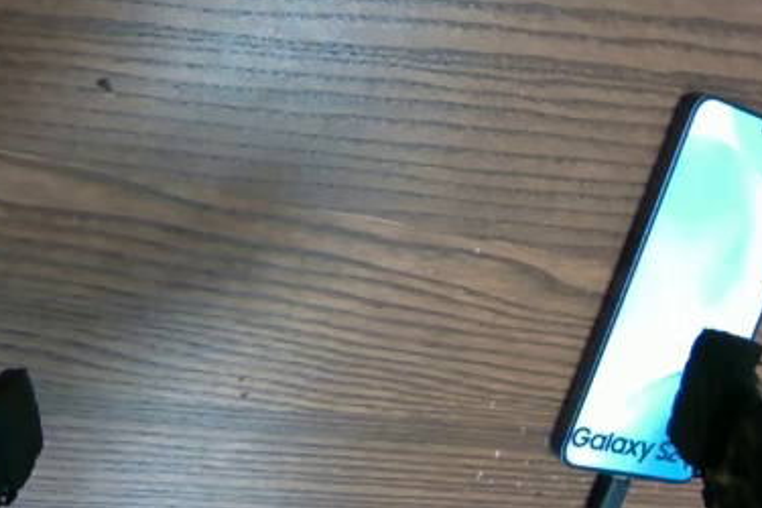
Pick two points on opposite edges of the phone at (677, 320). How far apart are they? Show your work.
Real size ≈ 15.5 cm
Opposite edges: (617, 472), (760, 114)
Apparent size = √((760 − 617)² + (472 − 114)²) = 386 px
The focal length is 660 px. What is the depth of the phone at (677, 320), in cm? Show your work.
Distance = focal length × real size ÷ apparent size = 660 × 15.5 ÷ 386 = 26.5 cm
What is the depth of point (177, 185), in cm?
20.3
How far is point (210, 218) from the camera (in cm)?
20.9
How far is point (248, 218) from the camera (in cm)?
21.2
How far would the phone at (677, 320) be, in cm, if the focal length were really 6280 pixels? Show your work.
Distance = focal length × real size ÷ apparent size = 6280 × 15.5 ÷ 386 = 252.2 cm
